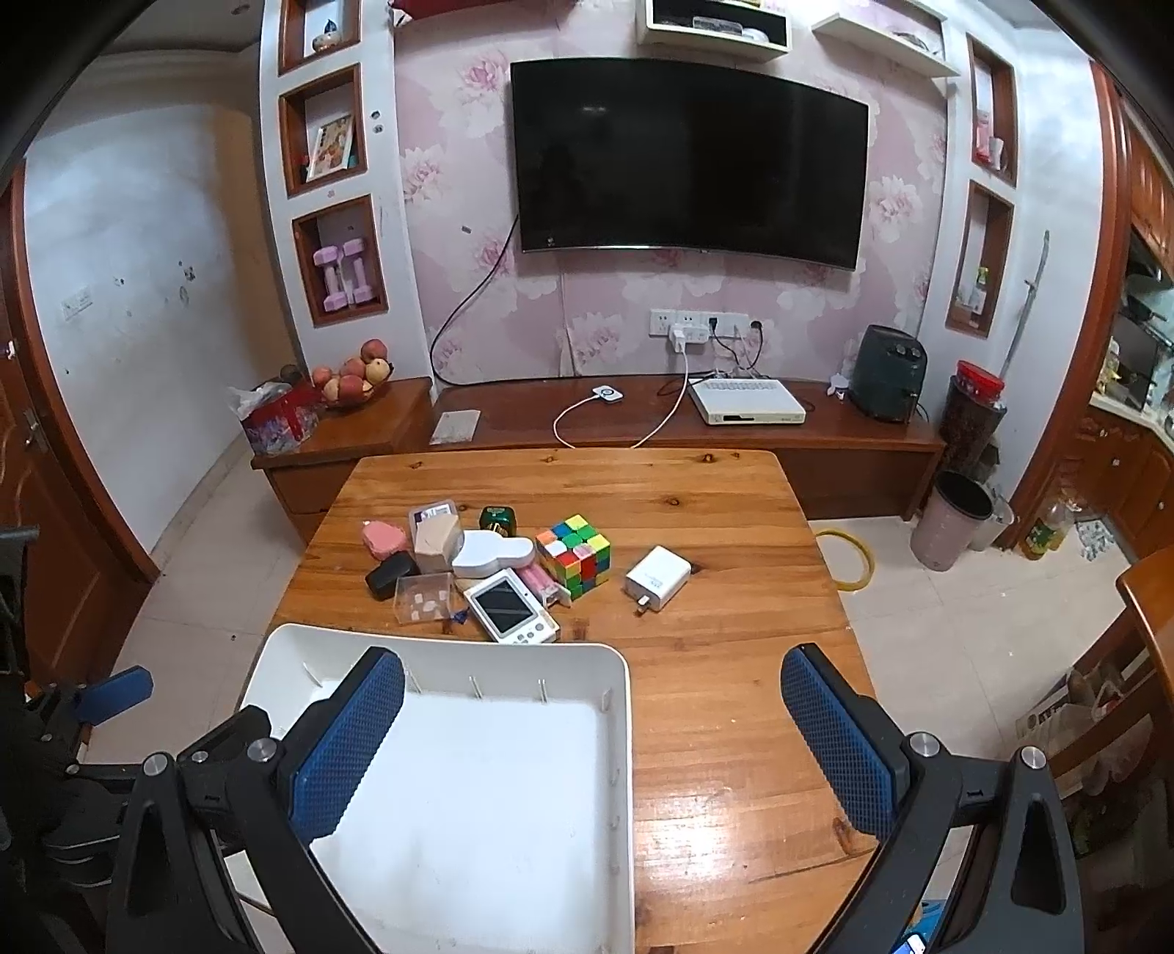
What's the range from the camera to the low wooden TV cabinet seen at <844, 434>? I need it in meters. Somewhere near 1.215 m.
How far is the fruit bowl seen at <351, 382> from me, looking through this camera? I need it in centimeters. 109.7 cm or so.
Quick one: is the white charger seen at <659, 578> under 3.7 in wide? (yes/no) yes
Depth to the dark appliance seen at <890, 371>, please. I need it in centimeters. Depth: 117.0 cm.
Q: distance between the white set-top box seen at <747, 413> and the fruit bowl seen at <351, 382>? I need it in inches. My estimate is 44.2 in.
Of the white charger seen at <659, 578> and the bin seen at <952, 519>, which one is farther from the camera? It would be the bin.
